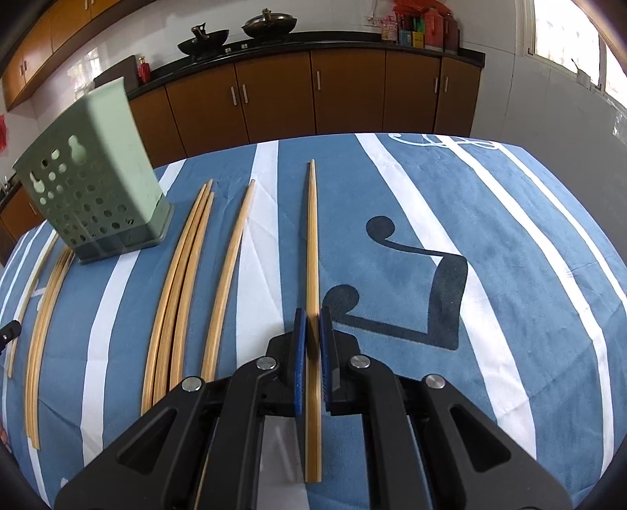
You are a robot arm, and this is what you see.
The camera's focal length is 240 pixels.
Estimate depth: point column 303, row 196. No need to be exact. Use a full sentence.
Looking through the camera, point column 303, row 196 is about 8 inches away.
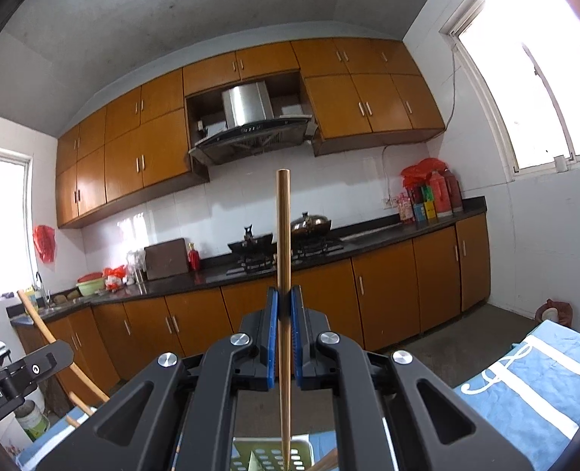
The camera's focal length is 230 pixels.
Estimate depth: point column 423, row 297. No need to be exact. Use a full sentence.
Looking through the camera, point column 423, row 297 is about 52 inches away.
